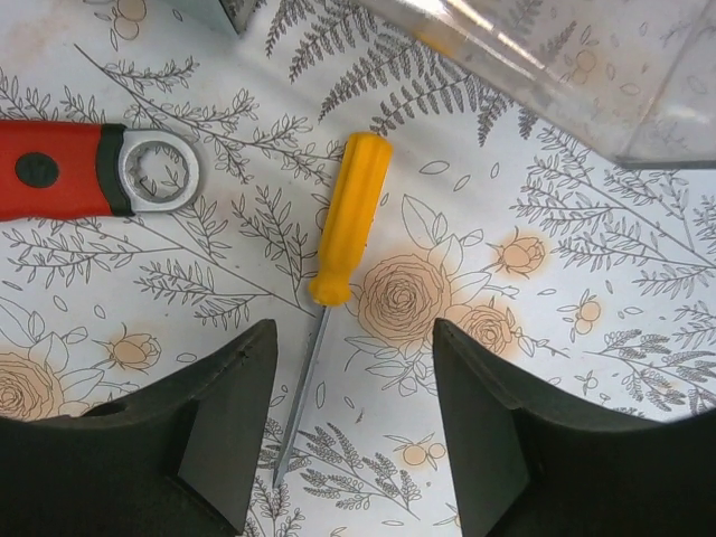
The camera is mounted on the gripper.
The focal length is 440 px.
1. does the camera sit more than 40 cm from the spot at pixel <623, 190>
nope
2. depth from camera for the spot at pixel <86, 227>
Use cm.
17.3 cm
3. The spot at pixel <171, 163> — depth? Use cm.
17.1 cm
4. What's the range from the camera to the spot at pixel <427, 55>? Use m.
0.173 m
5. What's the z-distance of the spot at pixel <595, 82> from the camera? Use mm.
182 mm
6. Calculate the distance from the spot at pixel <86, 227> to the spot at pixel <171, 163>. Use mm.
43 mm
